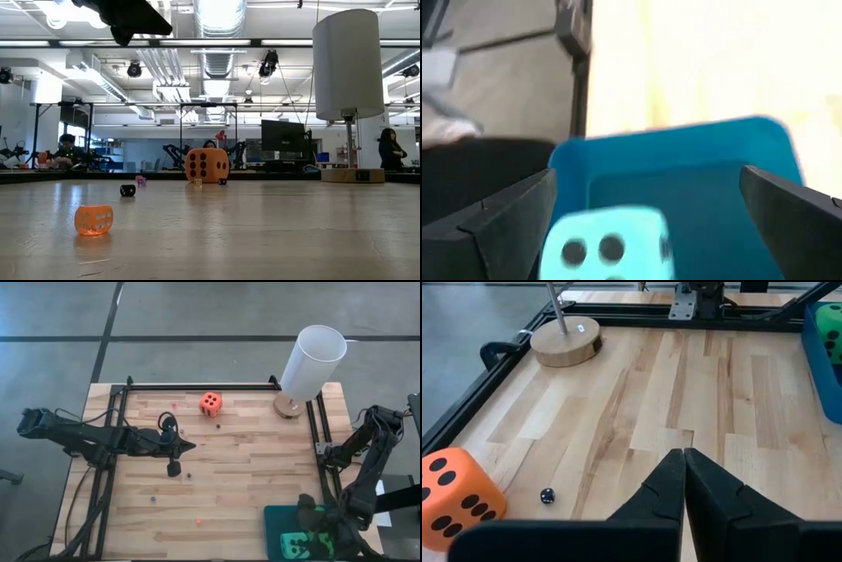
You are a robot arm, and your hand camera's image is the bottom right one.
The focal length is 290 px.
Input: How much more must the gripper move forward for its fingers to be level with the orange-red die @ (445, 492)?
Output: ~14.1 cm
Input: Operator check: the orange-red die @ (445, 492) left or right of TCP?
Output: Left
